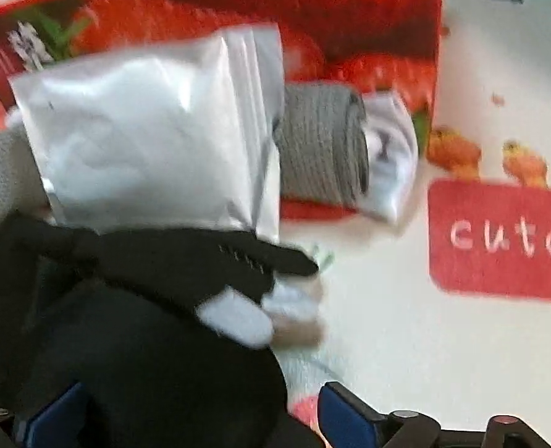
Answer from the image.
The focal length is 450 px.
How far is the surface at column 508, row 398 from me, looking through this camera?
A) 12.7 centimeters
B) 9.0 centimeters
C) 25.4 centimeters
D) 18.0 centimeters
D) 18.0 centimeters
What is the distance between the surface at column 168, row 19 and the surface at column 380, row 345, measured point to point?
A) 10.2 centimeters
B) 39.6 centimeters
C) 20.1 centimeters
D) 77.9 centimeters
C) 20.1 centimeters
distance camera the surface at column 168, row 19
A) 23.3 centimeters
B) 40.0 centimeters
A) 23.3 centimeters
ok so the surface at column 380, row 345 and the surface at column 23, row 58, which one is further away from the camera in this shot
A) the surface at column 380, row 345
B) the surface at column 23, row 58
B) the surface at column 23, row 58
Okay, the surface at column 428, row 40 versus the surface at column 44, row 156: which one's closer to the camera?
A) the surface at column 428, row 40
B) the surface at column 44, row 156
A) the surface at column 428, row 40
